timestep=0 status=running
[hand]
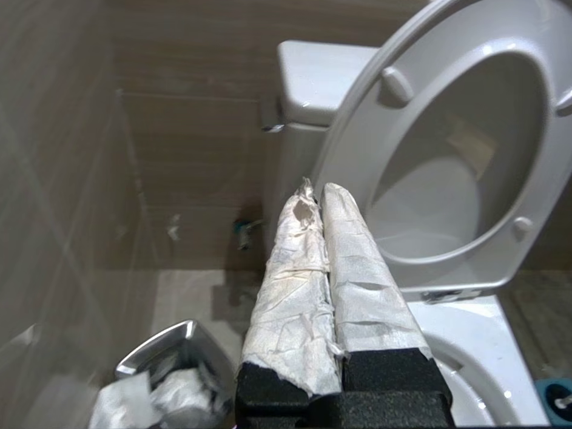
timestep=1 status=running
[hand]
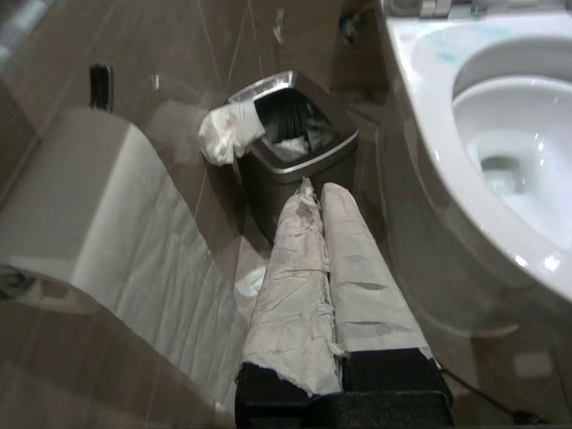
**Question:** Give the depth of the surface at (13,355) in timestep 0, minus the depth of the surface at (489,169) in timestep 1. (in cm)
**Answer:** -30.2 cm

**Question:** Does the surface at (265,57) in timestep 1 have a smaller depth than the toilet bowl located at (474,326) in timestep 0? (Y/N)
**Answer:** N

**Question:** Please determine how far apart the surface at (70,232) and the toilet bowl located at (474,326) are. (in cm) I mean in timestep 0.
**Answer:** 65.7 cm

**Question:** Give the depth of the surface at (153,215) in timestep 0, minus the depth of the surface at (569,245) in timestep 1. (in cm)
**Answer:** 47.2 cm

